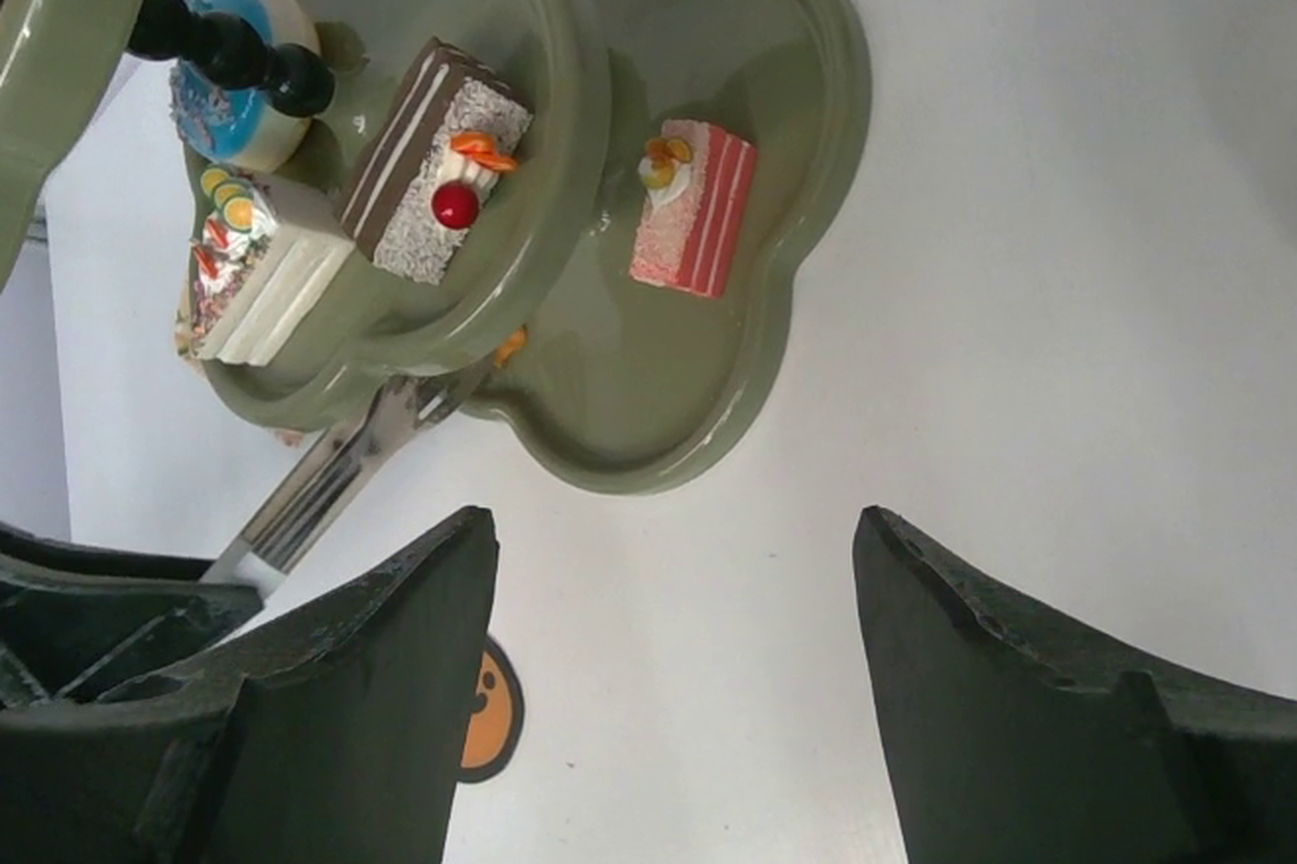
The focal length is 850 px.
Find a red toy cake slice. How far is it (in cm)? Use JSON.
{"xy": [697, 164], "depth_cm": 33.1}
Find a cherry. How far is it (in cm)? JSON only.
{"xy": [453, 197], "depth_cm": 23.7}
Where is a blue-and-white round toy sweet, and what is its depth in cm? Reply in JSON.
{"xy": [233, 128], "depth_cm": 30.8}
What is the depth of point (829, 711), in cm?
32.8
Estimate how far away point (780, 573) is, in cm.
34.3
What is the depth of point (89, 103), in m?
0.163
